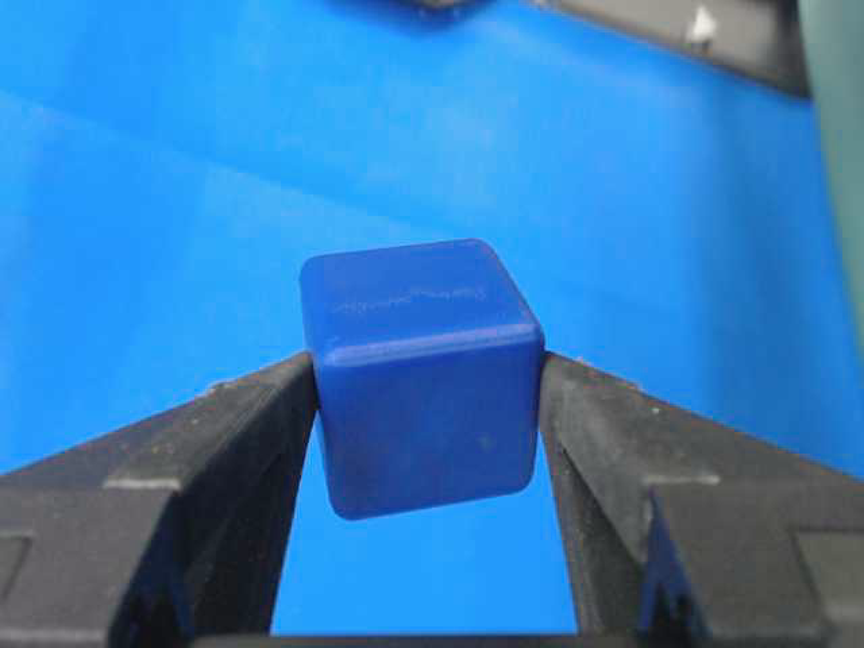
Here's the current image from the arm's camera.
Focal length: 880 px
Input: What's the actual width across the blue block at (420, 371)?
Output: 4 centimetres.
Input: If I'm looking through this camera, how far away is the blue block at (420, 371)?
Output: 14 centimetres.
